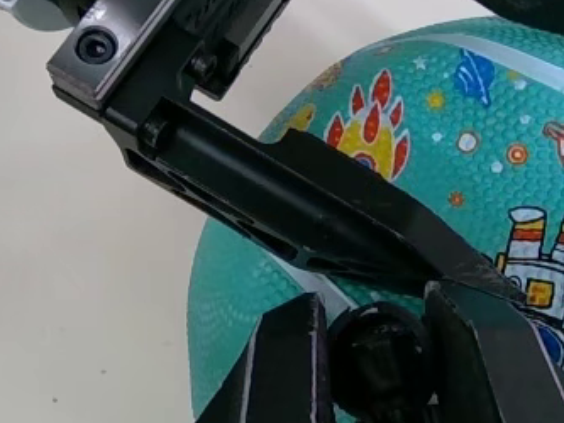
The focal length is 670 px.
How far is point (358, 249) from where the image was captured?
0.118m

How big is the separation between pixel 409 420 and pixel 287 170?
48mm

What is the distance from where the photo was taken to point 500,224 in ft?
0.425

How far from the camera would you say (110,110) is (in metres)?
0.118

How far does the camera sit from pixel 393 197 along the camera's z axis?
11.8cm

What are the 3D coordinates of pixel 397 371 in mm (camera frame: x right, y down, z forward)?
(17, 23, 94)

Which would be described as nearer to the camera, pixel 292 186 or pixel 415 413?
pixel 415 413

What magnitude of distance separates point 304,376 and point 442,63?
0.098 m

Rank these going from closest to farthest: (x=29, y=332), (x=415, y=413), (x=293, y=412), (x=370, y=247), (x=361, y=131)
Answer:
(x=293, y=412) < (x=415, y=413) < (x=370, y=247) < (x=361, y=131) < (x=29, y=332)

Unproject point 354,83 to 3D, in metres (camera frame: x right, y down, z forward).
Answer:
(0.018, -0.030, 0.163)

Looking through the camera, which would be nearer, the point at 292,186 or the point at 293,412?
the point at 293,412

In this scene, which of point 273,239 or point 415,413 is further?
point 273,239

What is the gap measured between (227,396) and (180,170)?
5.9cm

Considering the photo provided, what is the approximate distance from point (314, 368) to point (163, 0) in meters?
0.074

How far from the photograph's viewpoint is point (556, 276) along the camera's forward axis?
122 mm

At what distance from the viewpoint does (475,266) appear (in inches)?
4.59

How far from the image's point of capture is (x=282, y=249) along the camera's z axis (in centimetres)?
12.7

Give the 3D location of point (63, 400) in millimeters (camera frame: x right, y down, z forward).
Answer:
(-86, 74, 258)

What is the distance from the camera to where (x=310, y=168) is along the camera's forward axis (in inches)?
4.69

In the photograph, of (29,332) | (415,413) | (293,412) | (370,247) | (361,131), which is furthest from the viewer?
(29,332)

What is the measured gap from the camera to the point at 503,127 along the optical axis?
0.449ft
